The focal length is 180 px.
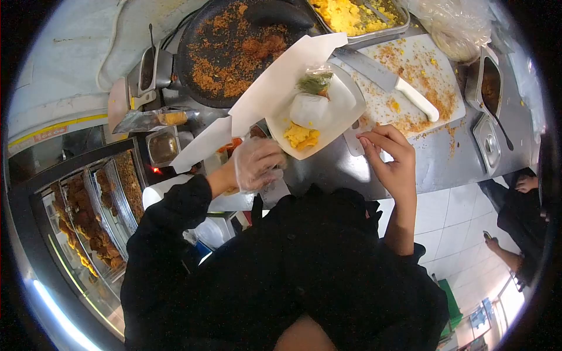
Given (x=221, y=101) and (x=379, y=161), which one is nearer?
(x=379, y=161)

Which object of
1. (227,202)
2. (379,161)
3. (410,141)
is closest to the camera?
(379,161)

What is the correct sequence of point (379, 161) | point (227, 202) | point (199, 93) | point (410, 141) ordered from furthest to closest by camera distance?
1. point (227, 202)
2. point (199, 93)
3. point (410, 141)
4. point (379, 161)

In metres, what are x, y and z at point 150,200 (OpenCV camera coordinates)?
(-0.355, 0.071, 0.400)

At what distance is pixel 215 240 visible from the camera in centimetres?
60.9

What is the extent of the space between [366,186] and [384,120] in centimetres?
17.2

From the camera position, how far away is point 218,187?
345mm

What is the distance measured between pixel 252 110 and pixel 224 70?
18.1 centimetres

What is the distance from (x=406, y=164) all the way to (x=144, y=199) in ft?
1.988

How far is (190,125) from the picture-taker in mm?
551

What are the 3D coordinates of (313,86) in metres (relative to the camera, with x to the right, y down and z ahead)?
(0.069, -0.178, 0.330)

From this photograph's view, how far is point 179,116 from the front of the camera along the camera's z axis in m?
0.433

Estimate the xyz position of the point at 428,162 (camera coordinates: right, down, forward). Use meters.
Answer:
(0.374, -0.031, 0.334)

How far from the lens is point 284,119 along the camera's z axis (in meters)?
0.411

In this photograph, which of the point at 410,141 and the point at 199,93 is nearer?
the point at 410,141

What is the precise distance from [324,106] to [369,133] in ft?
0.473

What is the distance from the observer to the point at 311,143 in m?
0.396

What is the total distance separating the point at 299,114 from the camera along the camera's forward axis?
0.355 m

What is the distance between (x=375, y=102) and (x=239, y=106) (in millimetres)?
292

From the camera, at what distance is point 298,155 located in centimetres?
39.0

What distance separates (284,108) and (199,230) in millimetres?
533

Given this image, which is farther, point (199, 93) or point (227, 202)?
point (227, 202)

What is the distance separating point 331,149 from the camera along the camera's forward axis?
0.414 meters
